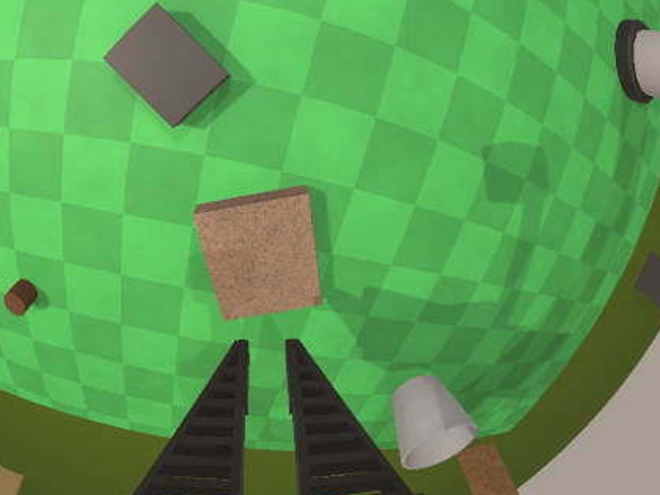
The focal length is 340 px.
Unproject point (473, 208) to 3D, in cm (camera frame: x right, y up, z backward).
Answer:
(11.6, 3.0, -25.2)

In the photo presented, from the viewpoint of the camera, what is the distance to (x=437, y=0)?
0.577 ft

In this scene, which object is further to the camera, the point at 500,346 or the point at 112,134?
the point at 500,346

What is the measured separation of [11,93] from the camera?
5.21 inches

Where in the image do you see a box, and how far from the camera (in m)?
(261, 252), 0.206 m

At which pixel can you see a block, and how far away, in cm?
(165, 65), 14.2 cm

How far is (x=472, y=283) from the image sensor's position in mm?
288

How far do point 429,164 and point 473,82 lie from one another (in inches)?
2.74

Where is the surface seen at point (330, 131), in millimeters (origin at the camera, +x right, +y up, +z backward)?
(2, 72, -202)

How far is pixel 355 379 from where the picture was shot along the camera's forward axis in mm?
312

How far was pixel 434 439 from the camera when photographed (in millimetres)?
320

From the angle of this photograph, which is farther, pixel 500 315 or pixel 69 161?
pixel 500 315

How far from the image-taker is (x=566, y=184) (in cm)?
26.7

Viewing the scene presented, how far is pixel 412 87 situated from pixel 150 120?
16.8cm

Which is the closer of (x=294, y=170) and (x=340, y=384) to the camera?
(x=294, y=170)

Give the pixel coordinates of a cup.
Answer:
(426,418)

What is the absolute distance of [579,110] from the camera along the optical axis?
236 mm

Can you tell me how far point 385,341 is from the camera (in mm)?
295

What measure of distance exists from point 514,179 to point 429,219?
0.087 m

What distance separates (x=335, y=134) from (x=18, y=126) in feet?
0.716

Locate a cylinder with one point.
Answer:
[21,297]
